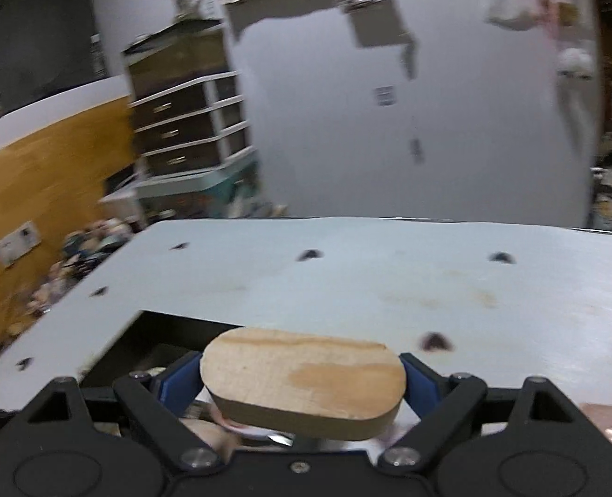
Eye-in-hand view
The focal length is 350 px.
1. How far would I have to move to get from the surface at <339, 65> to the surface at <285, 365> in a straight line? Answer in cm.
101.0 cm.
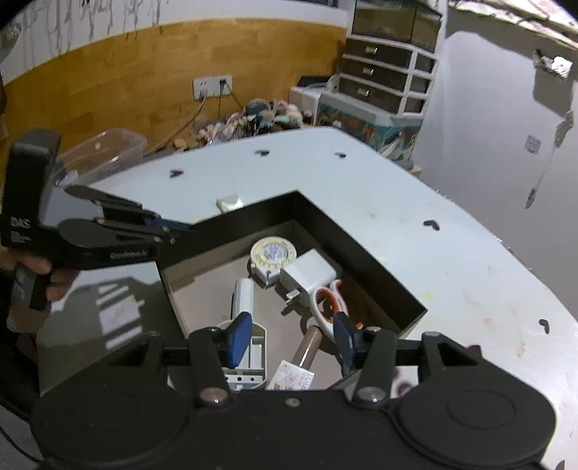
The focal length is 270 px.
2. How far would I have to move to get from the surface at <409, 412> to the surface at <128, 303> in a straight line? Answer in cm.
30.1 cm.
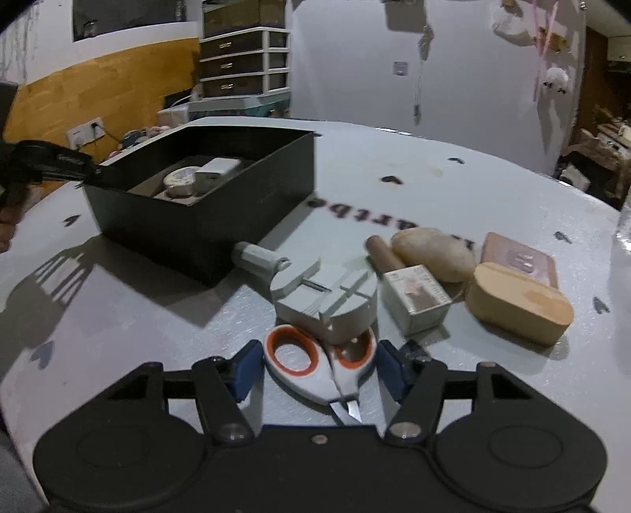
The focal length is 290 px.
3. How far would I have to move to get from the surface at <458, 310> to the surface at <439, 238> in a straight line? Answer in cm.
5.4 cm.
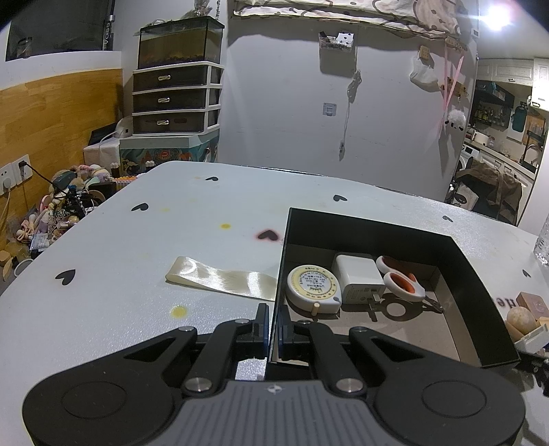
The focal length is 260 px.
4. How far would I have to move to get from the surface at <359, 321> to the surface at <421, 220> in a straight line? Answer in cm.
31.9 cm.
